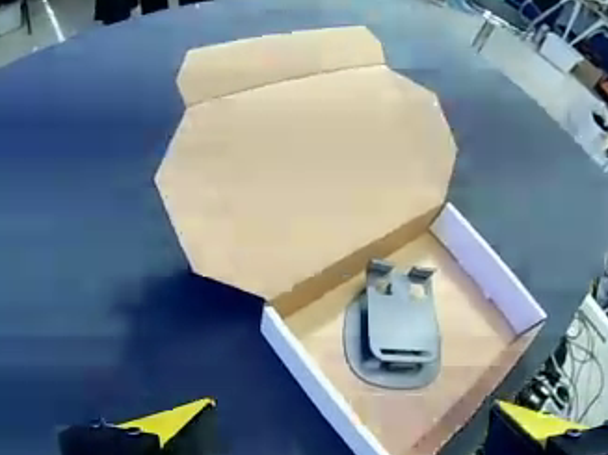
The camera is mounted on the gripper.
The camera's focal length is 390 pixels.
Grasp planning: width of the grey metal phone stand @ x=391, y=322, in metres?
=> 0.07 metres
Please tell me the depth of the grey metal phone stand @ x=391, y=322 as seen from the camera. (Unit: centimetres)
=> 29 centimetres
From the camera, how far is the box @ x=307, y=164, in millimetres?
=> 270 millimetres
